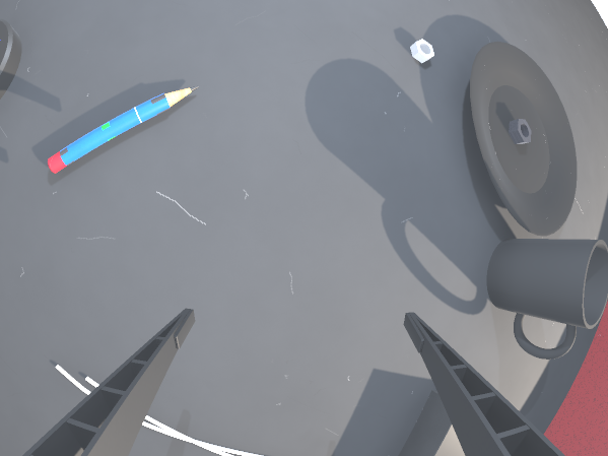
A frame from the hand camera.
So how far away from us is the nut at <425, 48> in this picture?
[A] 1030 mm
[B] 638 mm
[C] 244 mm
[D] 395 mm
[C]
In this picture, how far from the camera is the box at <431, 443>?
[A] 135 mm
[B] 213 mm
[B]
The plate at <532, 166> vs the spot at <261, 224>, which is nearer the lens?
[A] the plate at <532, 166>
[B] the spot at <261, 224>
[B]
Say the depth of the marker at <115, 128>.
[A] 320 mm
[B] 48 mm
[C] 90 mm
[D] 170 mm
[D]
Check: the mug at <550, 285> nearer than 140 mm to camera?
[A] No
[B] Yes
[A]
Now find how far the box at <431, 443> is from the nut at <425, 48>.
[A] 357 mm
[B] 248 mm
[A]
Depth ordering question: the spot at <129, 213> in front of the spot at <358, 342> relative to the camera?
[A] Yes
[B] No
[A]
